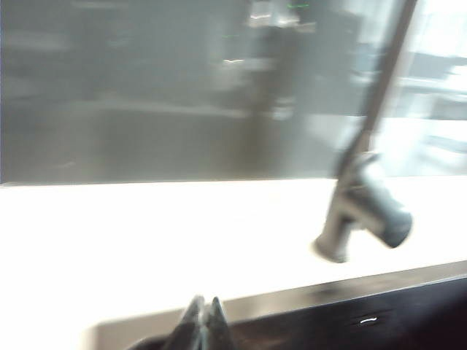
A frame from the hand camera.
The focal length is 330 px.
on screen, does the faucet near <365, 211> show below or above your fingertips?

The faucet near <365, 211> appears above the fingertips in the frame.

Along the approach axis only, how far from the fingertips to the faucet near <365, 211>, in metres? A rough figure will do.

The along-axis distance from the fingertips to the faucet near <365, 211> works out to 0.18 m.

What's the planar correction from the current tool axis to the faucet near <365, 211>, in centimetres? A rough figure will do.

To line the gripper up with the faucet near <365, 211> in its own frame, it should move 12 cm right and 9 cm down.

